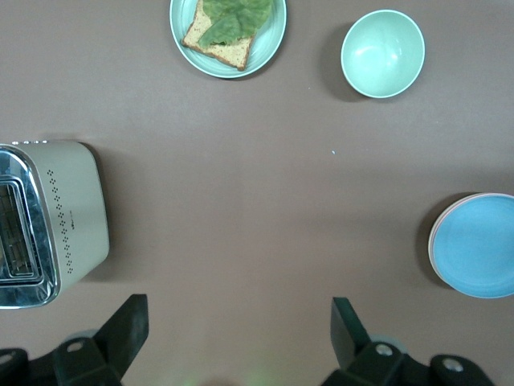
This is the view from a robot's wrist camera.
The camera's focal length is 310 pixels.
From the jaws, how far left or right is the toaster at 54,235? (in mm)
297 mm to the left

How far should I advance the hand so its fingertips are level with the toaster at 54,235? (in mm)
295 mm

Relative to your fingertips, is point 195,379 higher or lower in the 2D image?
lower

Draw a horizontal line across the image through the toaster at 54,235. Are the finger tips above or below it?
below

